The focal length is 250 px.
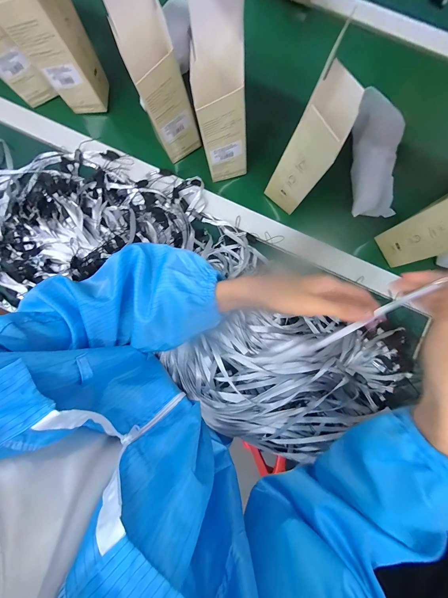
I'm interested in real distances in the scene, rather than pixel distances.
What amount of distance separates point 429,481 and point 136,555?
23.2 cm

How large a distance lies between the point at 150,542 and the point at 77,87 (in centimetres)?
61.4

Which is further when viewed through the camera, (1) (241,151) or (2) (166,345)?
(1) (241,151)

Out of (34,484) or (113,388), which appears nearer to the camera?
(34,484)

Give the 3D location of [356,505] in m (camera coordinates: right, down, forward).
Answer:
(0.136, 0.212, 0.261)

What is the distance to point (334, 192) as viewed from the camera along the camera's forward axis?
489mm

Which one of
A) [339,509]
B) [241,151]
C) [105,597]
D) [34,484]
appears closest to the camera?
[105,597]

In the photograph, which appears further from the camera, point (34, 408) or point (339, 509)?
point (339, 509)

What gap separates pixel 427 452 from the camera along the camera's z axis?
0.717 ft

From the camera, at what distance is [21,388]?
214mm

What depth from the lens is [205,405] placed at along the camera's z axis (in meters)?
0.385

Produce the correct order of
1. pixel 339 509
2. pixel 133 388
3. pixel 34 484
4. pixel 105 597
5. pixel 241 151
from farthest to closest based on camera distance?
1. pixel 241 151
2. pixel 133 388
3. pixel 339 509
4. pixel 34 484
5. pixel 105 597

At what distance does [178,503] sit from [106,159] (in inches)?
20.58

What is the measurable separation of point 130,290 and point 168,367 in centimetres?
14.1

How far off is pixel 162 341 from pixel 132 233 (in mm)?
175

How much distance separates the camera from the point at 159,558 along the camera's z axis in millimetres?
178

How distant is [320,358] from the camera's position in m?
0.362

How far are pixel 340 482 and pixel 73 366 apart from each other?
319 millimetres

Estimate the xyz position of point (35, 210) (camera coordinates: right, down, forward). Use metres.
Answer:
(-0.307, -0.145, 0.415)

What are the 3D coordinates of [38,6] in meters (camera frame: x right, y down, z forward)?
(-0.231, -0.364, 0.316)

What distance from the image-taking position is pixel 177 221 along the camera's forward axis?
42.4cm

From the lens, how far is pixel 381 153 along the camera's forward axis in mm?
408

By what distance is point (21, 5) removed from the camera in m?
0.316
